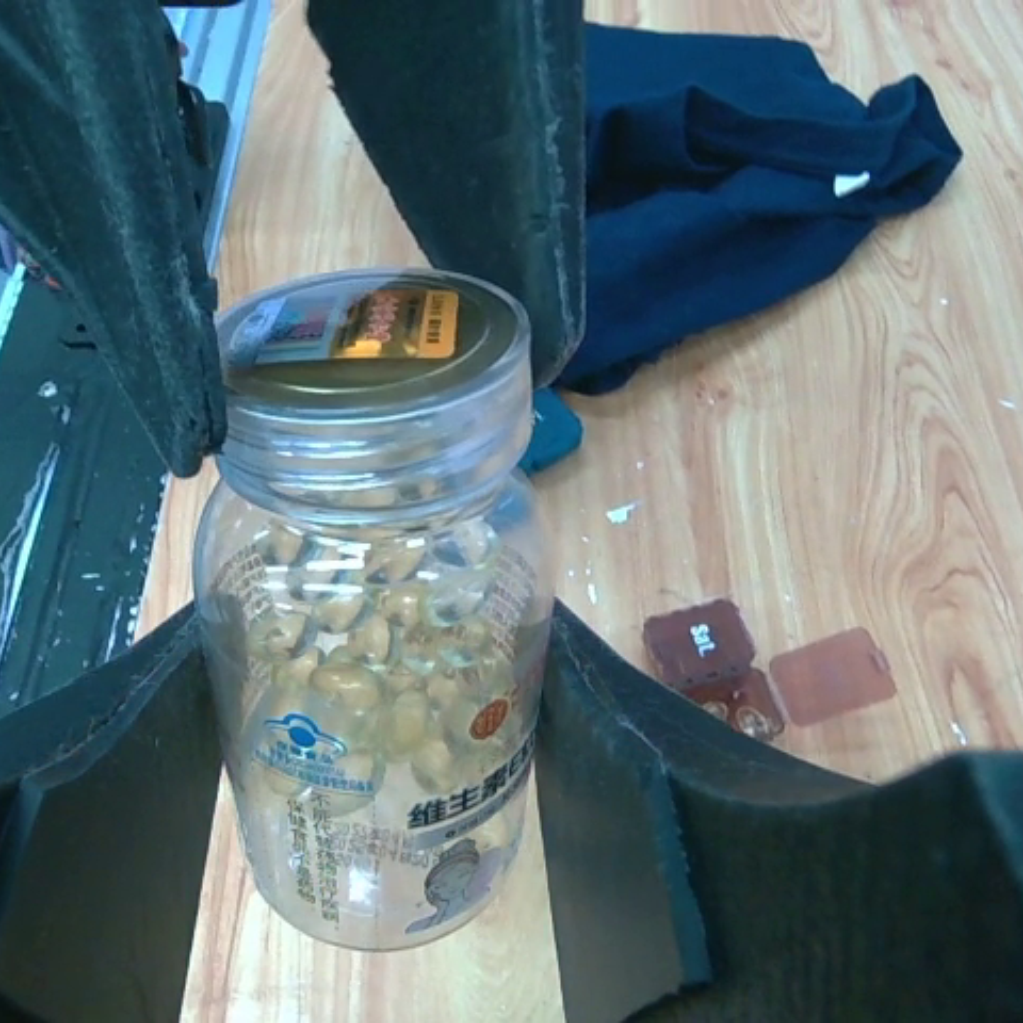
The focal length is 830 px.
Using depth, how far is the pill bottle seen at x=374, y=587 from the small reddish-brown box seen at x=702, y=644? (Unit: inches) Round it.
10 inches
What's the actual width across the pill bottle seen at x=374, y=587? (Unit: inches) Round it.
2 inches
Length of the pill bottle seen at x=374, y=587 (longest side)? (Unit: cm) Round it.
10 centimetres
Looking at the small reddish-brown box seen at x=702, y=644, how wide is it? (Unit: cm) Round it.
4 centimetres
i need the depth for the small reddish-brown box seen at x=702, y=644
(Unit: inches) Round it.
13 inches
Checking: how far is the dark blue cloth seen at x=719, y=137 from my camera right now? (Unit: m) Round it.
0.39 metres
